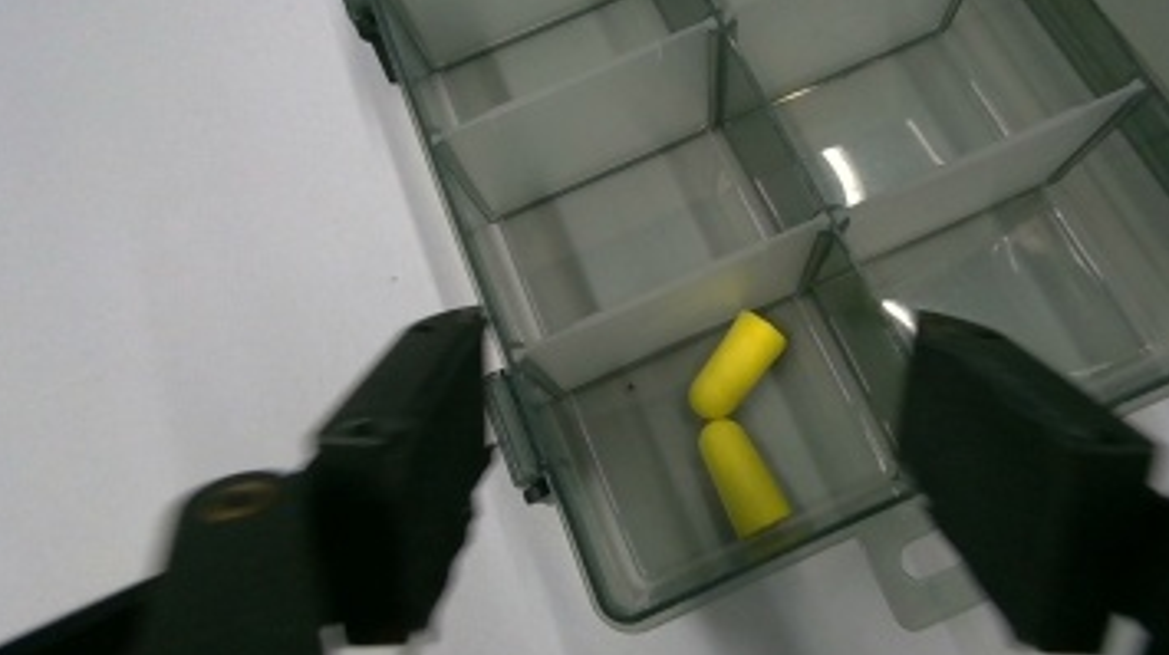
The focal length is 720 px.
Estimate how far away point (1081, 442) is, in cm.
6.5
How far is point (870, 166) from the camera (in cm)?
17.5
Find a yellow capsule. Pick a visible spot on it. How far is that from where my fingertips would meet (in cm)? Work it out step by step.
Where the fingertips would meet: pixel (681, 344), depth ~ 11.2 cm
Yellow capsule: pixel (749, 492), depth ~ 14.2 cm
Forward = object depth - fingertip depth = 14.2 - 11.2 = 3.0 cm
Right of the fingertips ~ 1.6 cm
Down from the fingertips ~ 3.1 cm
Total distance = sqrt(forward**2 + right**2 + down**2) = sqrt(3.0**2 + 1.6**2 + 3.1**2) = 4.6 cm
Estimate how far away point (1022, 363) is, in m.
0.08
